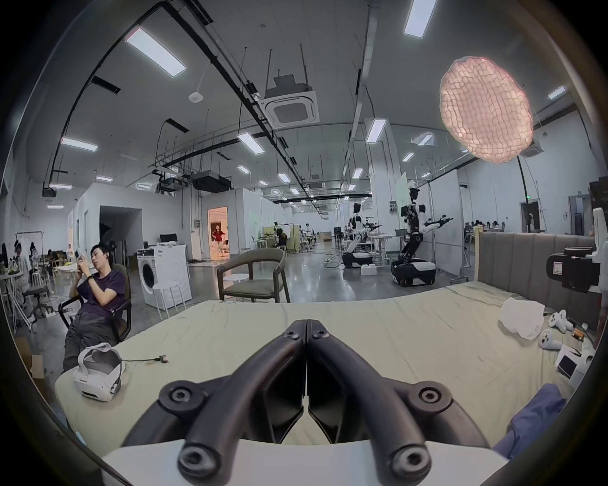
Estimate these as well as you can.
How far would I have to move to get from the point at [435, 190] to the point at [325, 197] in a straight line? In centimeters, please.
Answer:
Close to 524.4 centimeters.
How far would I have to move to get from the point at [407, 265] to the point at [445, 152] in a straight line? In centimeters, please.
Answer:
Close to 759.0 centimeters.
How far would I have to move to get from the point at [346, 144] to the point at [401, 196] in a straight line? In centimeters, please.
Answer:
Close to 408.9 centimeters.
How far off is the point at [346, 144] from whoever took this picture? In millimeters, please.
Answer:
Depth: 6590 millimeters.
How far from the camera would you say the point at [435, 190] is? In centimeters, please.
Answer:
Estimated at 274.7 centimeters.
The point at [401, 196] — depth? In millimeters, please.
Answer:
Its depth is about 3825 millimeters.
